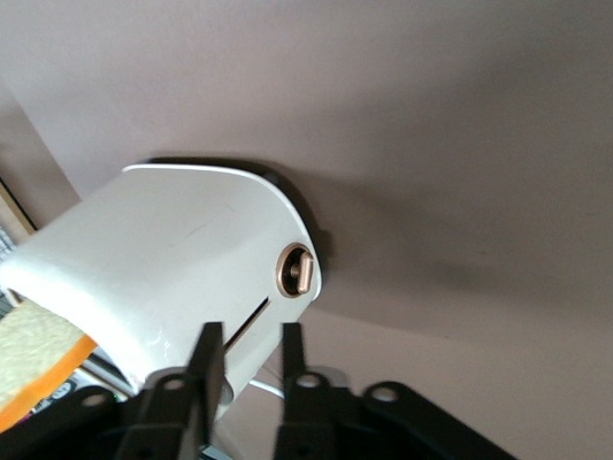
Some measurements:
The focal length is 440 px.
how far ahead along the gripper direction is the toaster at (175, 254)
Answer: ~4.7 in
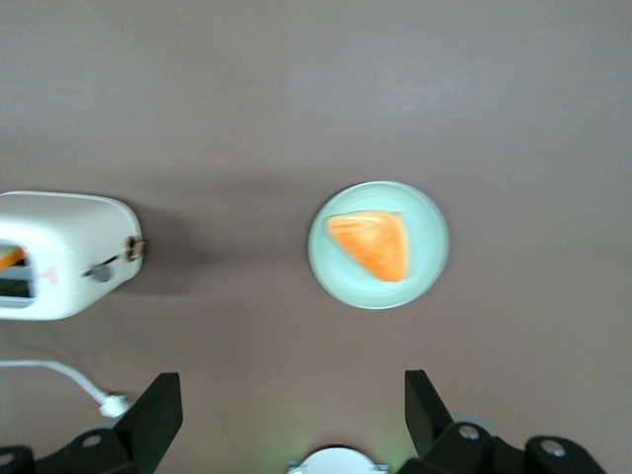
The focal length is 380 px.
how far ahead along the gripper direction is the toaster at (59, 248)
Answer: ~11.2 in
